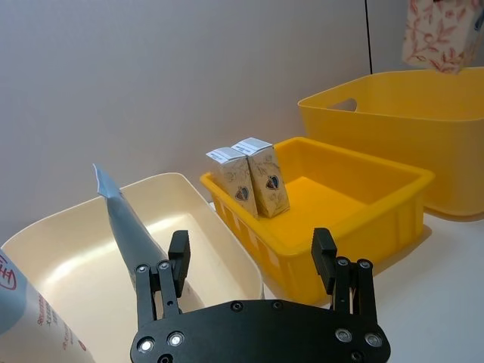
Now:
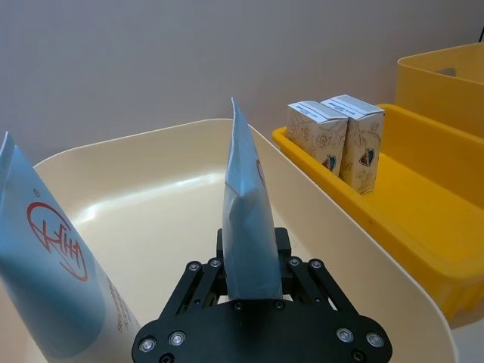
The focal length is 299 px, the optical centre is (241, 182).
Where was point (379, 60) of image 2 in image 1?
[287, 103]
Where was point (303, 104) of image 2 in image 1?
[216, 151]
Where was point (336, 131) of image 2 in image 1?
[239, 167]
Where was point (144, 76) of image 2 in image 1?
[93, 153]
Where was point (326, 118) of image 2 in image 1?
[227, 159]
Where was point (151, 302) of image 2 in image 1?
[104, 327]
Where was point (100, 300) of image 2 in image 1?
[24, 302]
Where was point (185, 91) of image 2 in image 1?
[129, 158]
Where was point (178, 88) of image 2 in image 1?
[123, 157]
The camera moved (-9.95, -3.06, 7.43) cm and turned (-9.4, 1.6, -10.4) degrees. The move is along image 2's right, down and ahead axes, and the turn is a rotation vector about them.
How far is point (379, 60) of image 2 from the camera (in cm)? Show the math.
Match in image 1: (287, 103)
Lens distortion: small
With the camera's turn undone = (287, 103) rotated by (9.4, -1.6, 10.4) degrees = (300, 58)
Shift in x = 300 - 379 = -79 px
Pixels from centre = 300 - 241 = 59 px
Depth = (focal length * move right - pixels from centre * move ahead) / shift = (299 * (-9.95) - 59 * 7.43) / (-79) = (-2975.05 - 438.37) / (-79) = -3413.42 / (-79) = 43.2 cm
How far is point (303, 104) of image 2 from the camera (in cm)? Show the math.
Match in image 1: (216, 151)
Lens distortion: small
With the camera's turn undone = (216, 151) rotated by (9.4, -1.6, 10.4) degrees = (217, 95)
Shift in x = 217 - 303 = -86 px
Pixels from centre = 217 - 241 = -24 px
Depth = (focal length * move right - pixels from centre * move ahead) / shift = (299 * (-9.95) - (-24) * 7.43) / (-86) = (-2975.05 - (-178.32)) / (-86) = -2796.73 / (-86) = 32.5 cm
